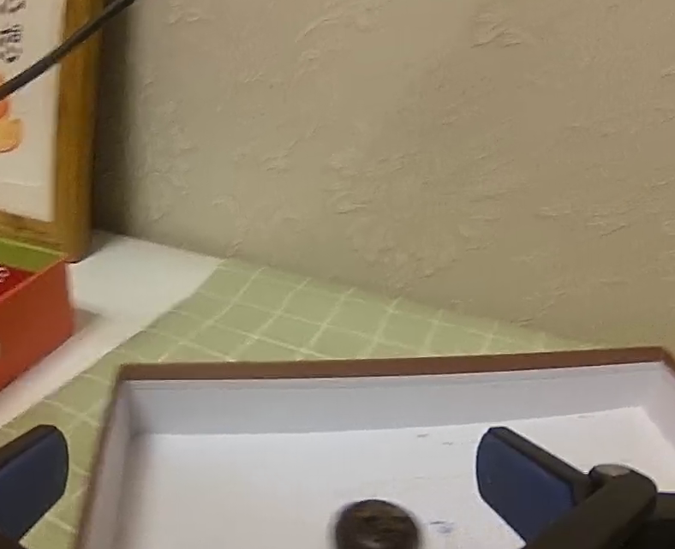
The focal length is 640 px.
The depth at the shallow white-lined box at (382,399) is 34.5 cm.
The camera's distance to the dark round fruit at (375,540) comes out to 25.2 cm.
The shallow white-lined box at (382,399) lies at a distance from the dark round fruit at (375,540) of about 10.3 cm.
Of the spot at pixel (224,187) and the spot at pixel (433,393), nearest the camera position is the spot at pixel (433,393).
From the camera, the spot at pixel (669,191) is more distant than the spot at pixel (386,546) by 16.9 cm.
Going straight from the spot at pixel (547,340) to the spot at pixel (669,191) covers 14.4 cm.
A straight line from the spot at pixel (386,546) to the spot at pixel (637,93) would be 34.4 cm long.
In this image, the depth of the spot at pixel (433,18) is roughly 44.0 cm.
